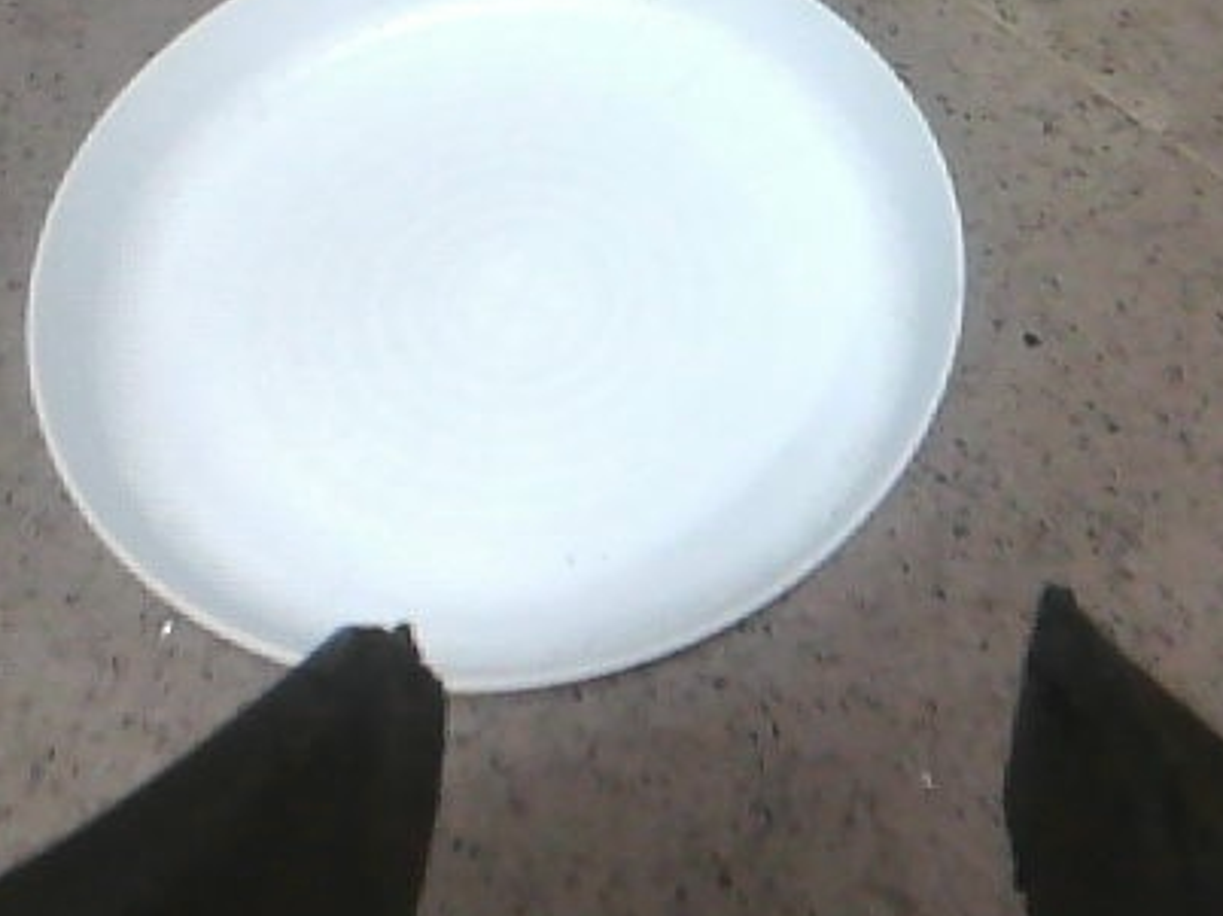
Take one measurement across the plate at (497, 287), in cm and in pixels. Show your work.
Real size ≈ 18.1 cm
Edge pixels: (46, 226), (948, 369)
Size in the image = √((948 − 46)² + (369 − 226)²) = 913 px
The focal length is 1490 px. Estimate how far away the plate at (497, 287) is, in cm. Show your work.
Depth = focal length × real size ÷ size in the image = 1490 × 18.1 ÷ 913 = 29.5 cm
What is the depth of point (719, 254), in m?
0.32
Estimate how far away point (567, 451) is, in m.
0.29
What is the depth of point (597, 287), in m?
0.31
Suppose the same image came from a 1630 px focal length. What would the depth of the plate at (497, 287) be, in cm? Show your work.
Depth = focal length × real size ÷ size in the image = 1630 × 18.1 ÷ 913 = 32.3 cm
